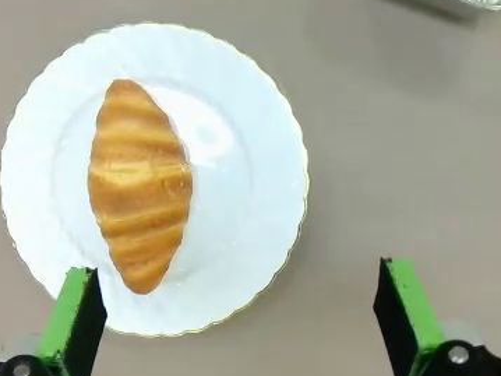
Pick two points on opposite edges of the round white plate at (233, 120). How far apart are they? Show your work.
Actual span ≈ 22.4 cm
Edges: (18, 104), (290, 250)
Span in pixels = sqrt((290 - 18)^2 + (250 - 104)^2) = 309 px
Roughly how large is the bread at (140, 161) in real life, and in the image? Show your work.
Actual span ≈ 14.3 cm
Edges: (140, 85), (140, 292)
Span in pixels = 292 - 85 = 207 px
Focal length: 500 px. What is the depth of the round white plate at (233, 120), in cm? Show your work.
Depth = focal length * actual span / span in pixels = 500 * 22.4 / 309 = 36.2 cm
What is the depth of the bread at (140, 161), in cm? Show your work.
Depth = focal length * actual span / span in pixels = 500 * 14.3 / 207 = 34.5 cm
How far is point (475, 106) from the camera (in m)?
0.356
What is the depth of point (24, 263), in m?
0.365
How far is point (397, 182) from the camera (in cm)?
35.7
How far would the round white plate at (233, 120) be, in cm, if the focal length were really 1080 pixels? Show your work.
Depth = focal length * actual span / span in pixels = 1080 * 22.4 / 309 = 78.3 cm
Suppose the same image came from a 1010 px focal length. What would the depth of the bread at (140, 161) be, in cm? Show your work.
Depth = focal length * actual span / span in pixels = 1010 * 14.3 / 207 = 69.8 cm
